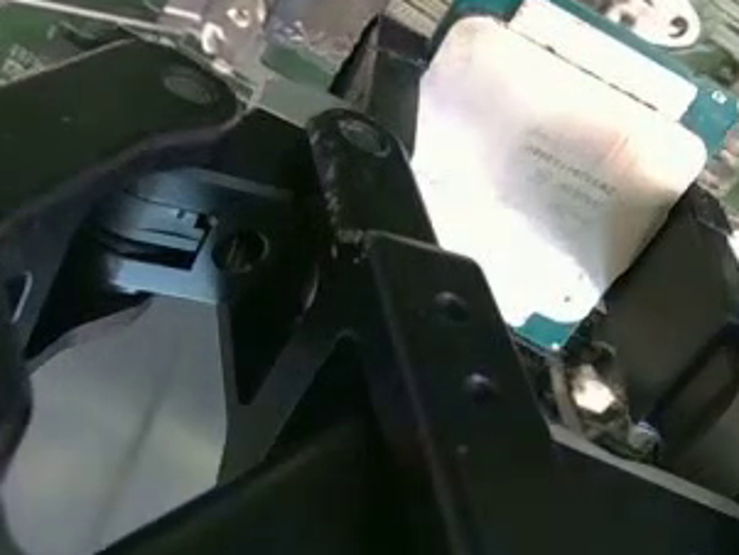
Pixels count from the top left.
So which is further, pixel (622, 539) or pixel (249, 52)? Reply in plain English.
Pixel (249, 52), I'd say.
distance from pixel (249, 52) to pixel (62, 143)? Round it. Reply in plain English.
Roughly 0.13 metres.
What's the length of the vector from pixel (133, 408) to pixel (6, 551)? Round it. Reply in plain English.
Just about 0.15 metres.
